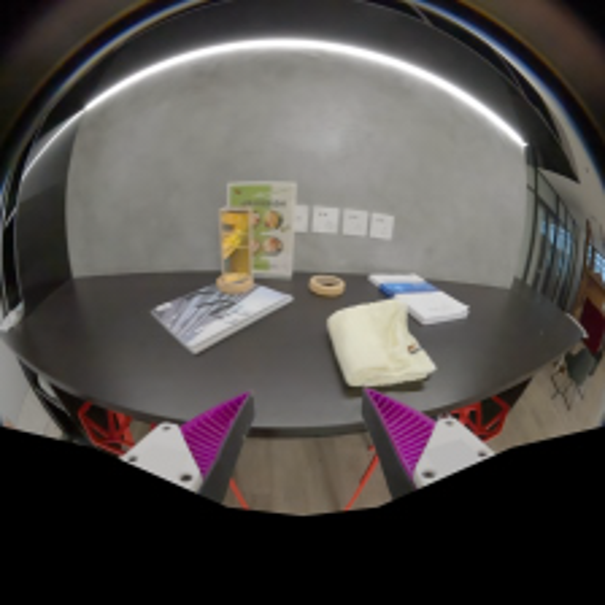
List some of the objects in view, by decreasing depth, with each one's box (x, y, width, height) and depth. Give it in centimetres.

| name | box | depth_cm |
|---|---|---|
| white wall socket | [370, 213, 24, 27] | 78.1 |
| white wall socket | [343, 208, 24, 30] | 77.0 |
| white wall socket | [313, 205, 27, 30] | 75.9 |
| white wall socket | [294, 205, 14, 27] | 74.1 |
| tan tape roll | [308, 275, 38, 22] | 72.3 |
| green and white poster | [227, 181, 70, 97] | 67.4 |
| blue and white book | [370, 275, 100, 49] | 61.7 |
| gray magazine | [151, 286, 141, 68] | 50.6 |
| cream folded towel | [327, 300, 111, 86] | 39.2 |

